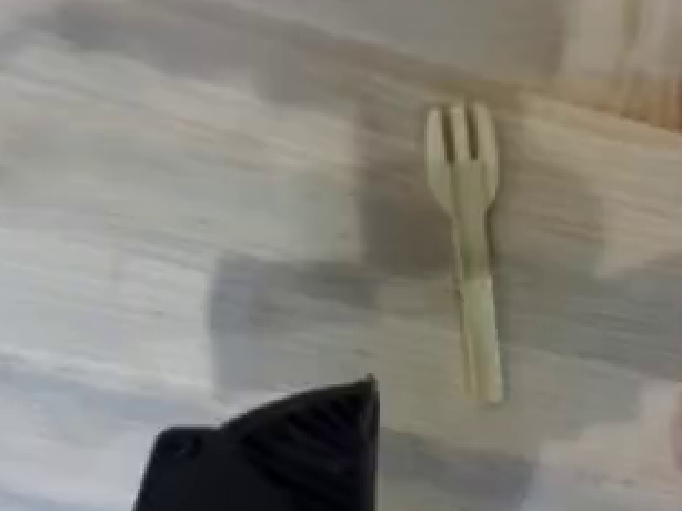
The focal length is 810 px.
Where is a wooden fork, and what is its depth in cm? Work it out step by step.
Location: (460, 136)
Endpoints: (459, 103), (477, 395)
Size in the image = √((477 − 459)² + (395 − 103)²) = 293 px
Actual size ≈ 11.1 cm
Distance from the camera = focal length × actual size / size in the image = 810 × 11.1 / 293 = 30.7 cm
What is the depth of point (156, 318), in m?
0.30
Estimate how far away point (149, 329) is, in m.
0.30
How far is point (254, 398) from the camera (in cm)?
31.1
